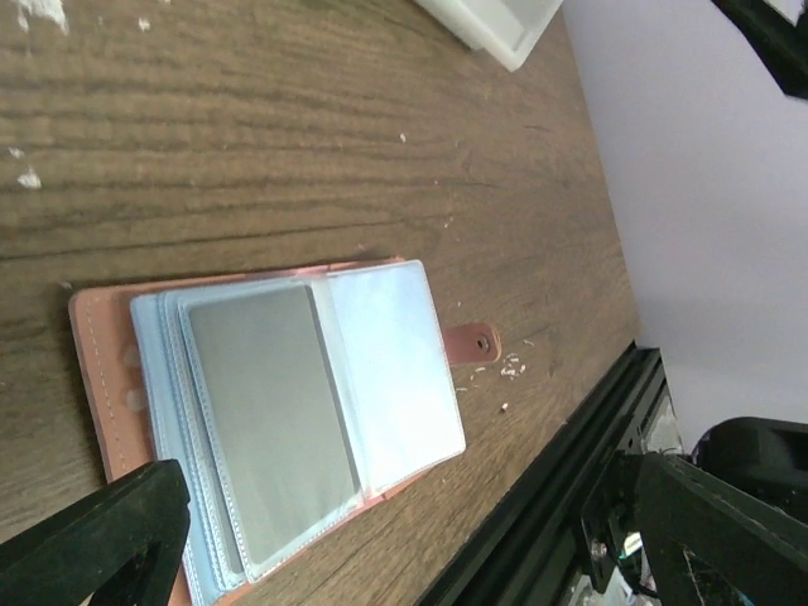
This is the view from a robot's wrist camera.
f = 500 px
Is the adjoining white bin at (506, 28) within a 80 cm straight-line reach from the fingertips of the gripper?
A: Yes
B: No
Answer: A: Yes
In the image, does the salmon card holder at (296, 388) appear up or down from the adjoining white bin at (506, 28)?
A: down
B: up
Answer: A: down
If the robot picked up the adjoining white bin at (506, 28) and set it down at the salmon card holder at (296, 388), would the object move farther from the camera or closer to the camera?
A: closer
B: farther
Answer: A: closer
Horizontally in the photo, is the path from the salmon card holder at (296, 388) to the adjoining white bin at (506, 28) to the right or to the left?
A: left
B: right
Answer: B: right
